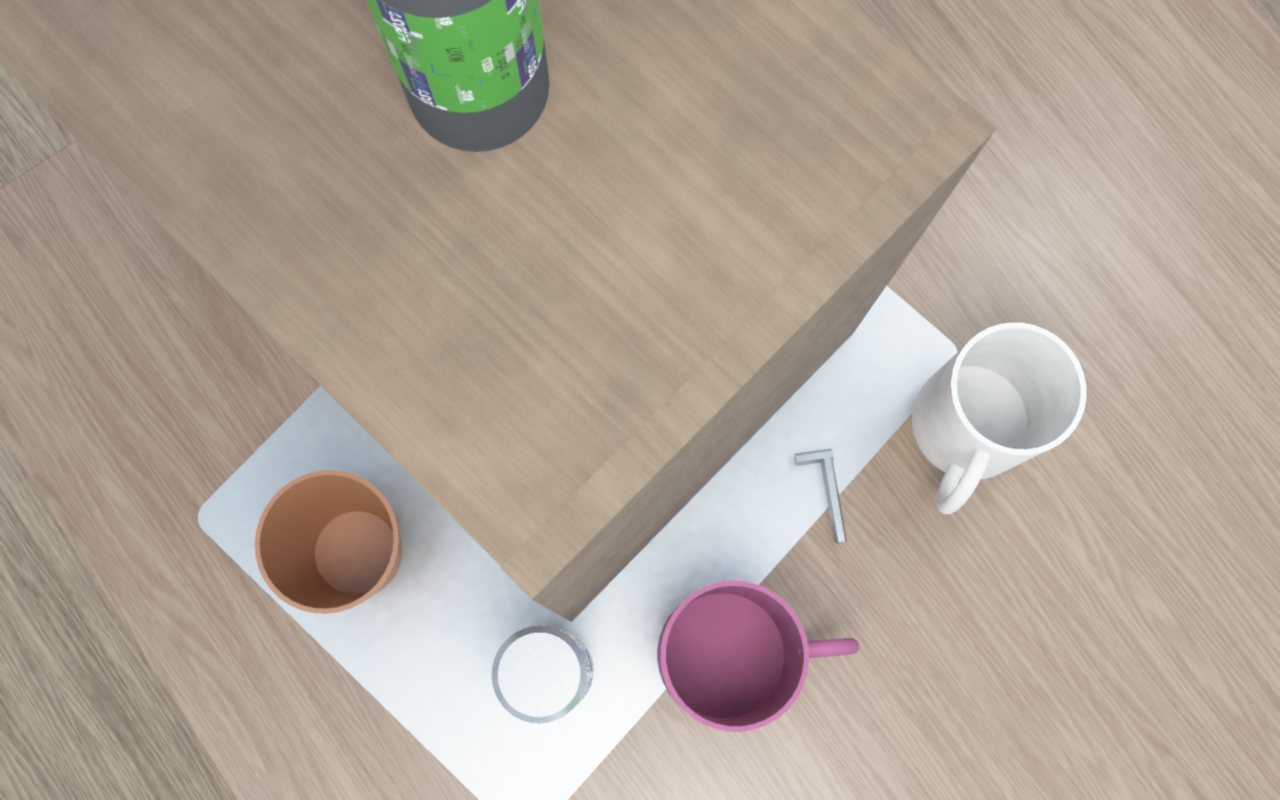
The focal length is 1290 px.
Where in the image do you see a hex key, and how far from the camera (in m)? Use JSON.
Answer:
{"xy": [829, 488], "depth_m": 0.857}

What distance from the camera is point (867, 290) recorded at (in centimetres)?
67.0

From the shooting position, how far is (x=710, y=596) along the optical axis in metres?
0.85

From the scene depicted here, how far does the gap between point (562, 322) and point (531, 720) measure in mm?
277

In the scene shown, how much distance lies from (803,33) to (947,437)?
1.099 ft

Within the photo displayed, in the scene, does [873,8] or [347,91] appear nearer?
[347,91]

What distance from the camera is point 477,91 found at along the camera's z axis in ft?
1.58

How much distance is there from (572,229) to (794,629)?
33.2cm

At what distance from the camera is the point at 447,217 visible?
53.2 centimetres

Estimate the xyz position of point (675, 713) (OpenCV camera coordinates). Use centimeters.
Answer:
(2.3, 20.3, 83.7)

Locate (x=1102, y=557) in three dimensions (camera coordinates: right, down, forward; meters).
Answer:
(0.307, 0.104, 0.859)

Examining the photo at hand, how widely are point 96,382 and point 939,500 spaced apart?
56.5cm

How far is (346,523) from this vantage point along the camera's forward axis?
85.4cm

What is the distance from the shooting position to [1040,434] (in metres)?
0.83

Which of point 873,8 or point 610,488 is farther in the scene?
point 873,8

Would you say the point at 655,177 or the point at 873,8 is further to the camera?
the point at 873,8

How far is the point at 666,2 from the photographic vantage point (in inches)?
21.68

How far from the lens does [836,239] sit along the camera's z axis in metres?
0.53
